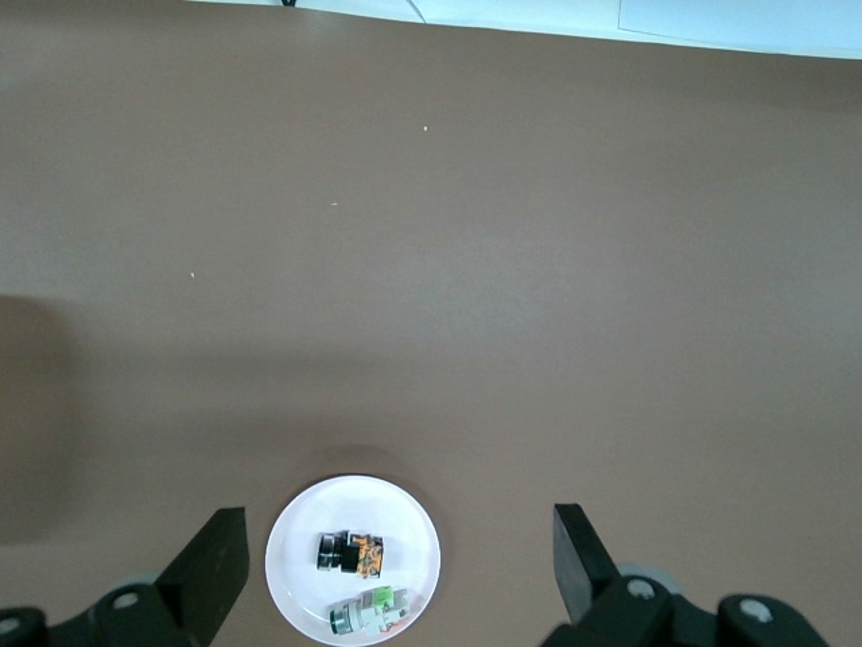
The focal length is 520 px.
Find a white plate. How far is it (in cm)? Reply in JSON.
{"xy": [357, 504], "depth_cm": 56.0}
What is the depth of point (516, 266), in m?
0.572
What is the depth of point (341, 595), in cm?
56.2
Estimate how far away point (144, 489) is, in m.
0.548
